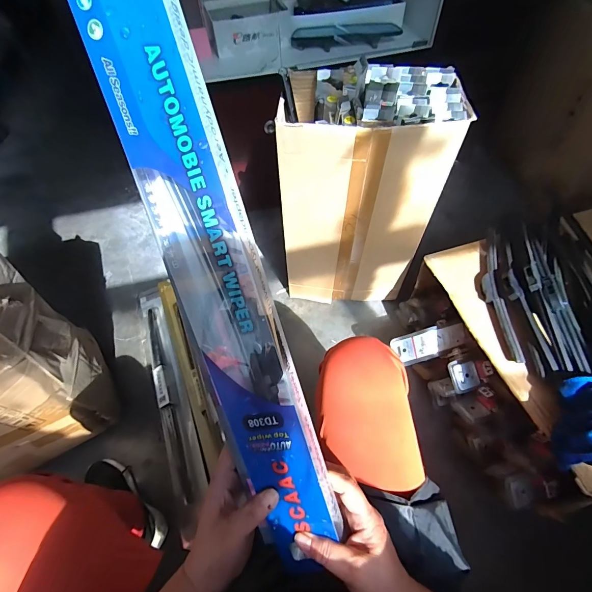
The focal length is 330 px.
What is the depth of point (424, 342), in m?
0.777
